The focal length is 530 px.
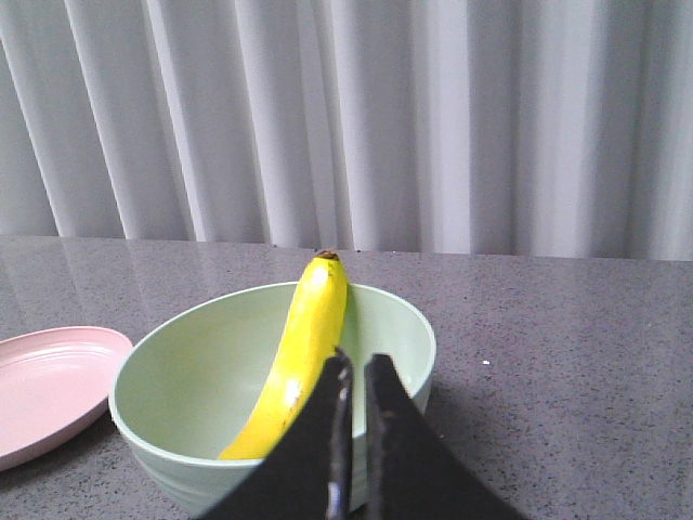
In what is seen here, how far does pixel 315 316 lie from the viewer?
14.99 inches

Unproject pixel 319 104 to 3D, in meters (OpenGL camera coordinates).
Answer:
(-0.041, 0.192, -0.707)

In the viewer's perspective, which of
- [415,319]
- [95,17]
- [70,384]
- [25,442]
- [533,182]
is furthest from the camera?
[95,17]

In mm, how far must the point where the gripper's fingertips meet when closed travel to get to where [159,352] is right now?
284

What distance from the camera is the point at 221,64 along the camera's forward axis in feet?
2.411

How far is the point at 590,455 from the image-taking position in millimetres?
355

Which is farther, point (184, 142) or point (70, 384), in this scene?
point (184, 142)

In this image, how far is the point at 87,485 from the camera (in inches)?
14.59

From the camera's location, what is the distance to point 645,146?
614 mm

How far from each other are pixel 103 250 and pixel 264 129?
0.348 meters

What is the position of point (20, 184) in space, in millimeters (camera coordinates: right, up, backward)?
(-591, 114, -956)

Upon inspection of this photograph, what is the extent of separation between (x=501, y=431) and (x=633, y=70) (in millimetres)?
432

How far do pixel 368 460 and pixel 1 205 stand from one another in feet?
3.648

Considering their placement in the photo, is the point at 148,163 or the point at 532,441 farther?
the point at 148,163

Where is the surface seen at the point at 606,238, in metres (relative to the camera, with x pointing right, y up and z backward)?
(0.315, 0.012, -0.656)

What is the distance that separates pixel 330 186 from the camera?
75.2 cm

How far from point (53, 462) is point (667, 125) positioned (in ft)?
2.213

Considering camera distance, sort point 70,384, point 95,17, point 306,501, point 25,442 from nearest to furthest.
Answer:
point 306,501 → point 25,442 → point 70,384 → point 95,17

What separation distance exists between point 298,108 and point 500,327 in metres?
0.400

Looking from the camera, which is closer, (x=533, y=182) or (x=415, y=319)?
(x=415, y=319)

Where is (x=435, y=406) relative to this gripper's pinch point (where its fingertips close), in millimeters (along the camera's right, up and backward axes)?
(66, -92, -299)

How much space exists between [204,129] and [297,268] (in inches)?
10.12

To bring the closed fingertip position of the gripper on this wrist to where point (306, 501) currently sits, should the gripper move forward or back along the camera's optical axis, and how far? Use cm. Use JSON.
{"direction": "back", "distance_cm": 5.2}

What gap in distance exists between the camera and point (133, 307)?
2.119 ft

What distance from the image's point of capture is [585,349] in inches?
18.55

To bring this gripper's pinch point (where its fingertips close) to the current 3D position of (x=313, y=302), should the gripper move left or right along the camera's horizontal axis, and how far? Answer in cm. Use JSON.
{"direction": "left", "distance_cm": 2.8}

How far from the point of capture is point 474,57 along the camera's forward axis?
1.997ft
